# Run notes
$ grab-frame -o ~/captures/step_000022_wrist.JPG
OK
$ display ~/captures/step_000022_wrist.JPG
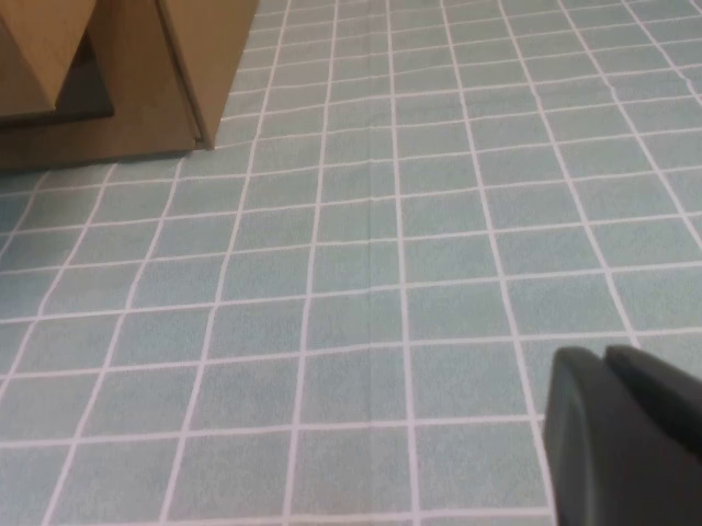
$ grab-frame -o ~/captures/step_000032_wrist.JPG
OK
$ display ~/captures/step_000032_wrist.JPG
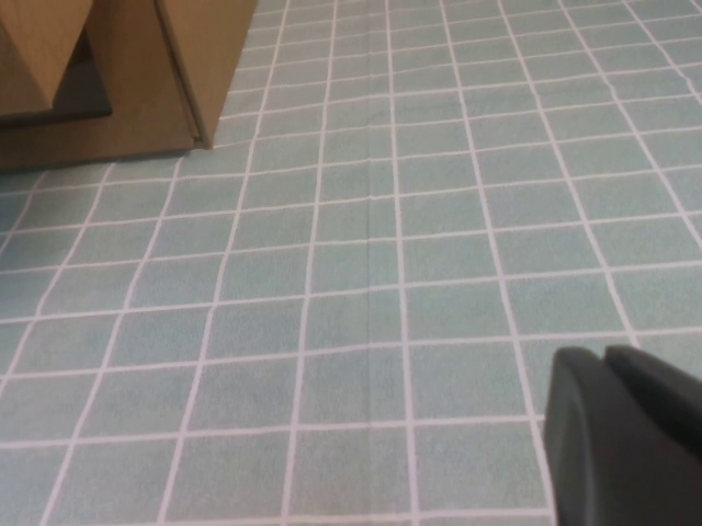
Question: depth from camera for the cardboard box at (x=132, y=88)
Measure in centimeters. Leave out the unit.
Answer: 42.7

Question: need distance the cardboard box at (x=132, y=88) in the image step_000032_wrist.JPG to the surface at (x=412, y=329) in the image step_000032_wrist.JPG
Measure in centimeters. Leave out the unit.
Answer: 25.1

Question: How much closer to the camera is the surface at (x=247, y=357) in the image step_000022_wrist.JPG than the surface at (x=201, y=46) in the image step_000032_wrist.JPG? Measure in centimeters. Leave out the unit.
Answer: 15.2

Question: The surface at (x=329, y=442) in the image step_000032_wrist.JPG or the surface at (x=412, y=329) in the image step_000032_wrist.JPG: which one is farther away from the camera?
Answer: surface at (x=412, y=329) in the image step_000032_wrist.JPG

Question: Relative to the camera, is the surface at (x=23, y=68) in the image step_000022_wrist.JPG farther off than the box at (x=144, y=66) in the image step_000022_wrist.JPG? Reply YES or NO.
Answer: NO.

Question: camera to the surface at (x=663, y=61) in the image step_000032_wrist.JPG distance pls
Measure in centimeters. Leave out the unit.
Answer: 47.2

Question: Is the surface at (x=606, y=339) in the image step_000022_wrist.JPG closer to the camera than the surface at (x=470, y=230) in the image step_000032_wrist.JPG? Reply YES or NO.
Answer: YES.

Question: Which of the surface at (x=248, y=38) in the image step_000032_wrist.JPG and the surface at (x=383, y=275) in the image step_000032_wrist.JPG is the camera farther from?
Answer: surface at (x=248, y=38) in the image step_000032_wrist.JPG

